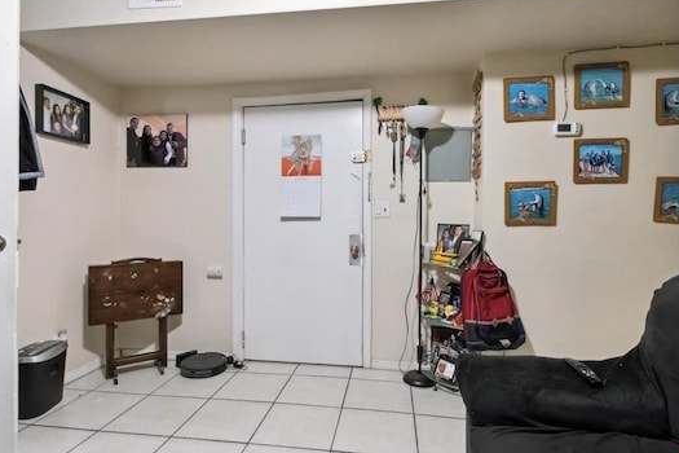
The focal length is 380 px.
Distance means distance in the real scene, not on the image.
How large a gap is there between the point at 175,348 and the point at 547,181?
2.88 m

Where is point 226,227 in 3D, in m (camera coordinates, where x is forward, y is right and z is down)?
(2.93, -0.86, 0.00)

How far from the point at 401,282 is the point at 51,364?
2.18m

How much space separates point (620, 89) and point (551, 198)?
719 millimetres

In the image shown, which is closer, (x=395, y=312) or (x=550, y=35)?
(x=550, y=35)

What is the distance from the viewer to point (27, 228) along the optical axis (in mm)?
2252

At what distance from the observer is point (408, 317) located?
277 centimetres

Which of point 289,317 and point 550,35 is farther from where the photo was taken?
point 289,317

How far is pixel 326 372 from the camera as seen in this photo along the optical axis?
2755mm

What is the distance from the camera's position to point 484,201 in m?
2.35

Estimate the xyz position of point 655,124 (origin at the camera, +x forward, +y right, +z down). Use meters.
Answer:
(2.19, 1.80, -0.58)

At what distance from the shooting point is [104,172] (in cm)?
286

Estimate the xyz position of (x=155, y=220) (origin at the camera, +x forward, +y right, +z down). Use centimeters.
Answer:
(299, -144, -5)

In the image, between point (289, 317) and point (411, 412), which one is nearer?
point (411, 412)

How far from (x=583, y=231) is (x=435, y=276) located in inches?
37.0

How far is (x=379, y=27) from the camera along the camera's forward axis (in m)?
2.04

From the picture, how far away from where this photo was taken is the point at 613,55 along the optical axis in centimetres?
223

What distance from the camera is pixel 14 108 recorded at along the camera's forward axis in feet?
4.86

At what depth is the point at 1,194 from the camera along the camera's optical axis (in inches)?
57.6

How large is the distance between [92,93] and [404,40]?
220cm

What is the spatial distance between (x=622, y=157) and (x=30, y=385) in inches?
139
